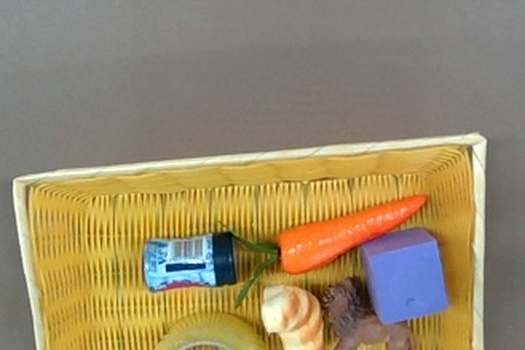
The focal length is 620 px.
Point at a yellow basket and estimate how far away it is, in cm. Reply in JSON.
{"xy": [85, 221], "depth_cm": 56.5}
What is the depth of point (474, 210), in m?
0.515
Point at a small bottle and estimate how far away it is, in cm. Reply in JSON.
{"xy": [198, 261], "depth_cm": 53.0}
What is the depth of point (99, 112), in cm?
55.6
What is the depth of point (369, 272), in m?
0.536
